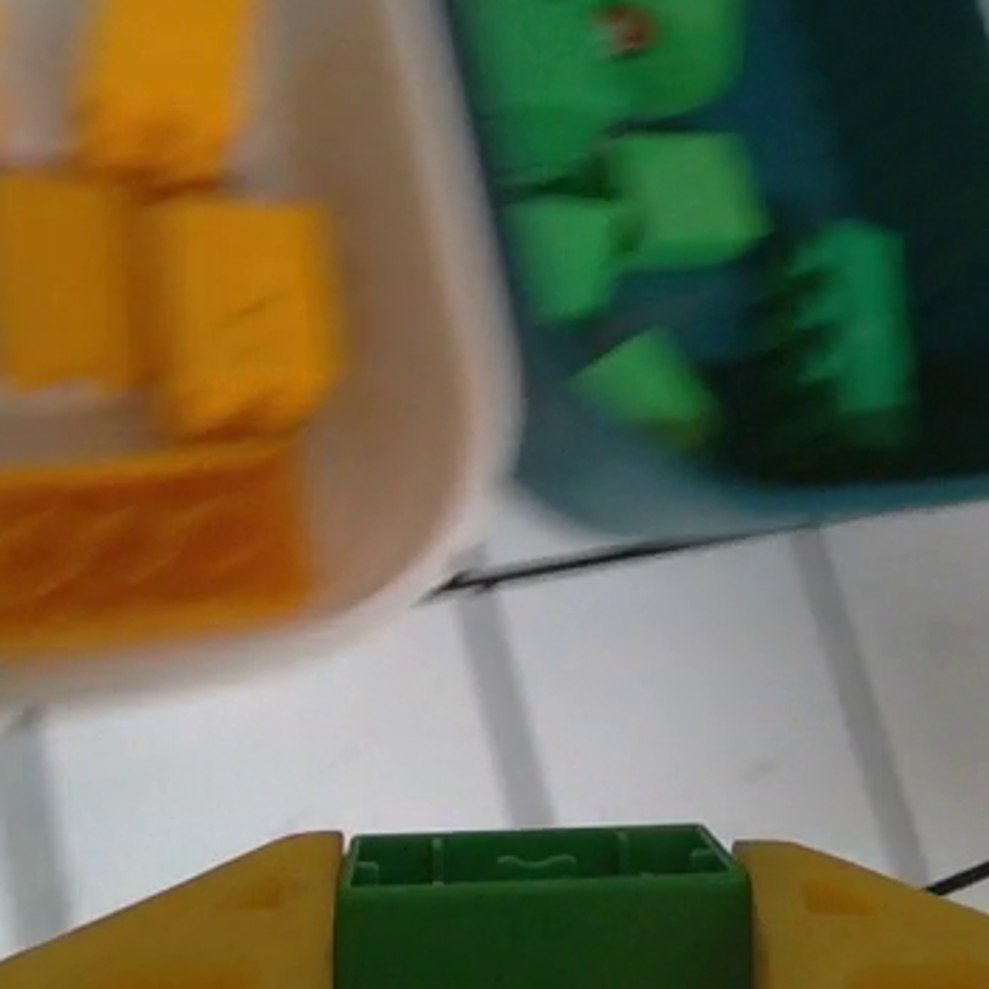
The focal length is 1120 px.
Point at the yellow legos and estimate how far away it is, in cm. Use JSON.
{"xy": [182, 292], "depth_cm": 21.1}
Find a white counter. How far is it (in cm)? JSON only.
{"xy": [747, 685], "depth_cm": 27.9}
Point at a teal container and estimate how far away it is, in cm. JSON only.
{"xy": [959, 77], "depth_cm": 30.3}
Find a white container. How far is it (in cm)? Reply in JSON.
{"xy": [442, 151], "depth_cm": 20.7}
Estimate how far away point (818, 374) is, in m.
0.282
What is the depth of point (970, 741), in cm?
30.3
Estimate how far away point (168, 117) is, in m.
0.224
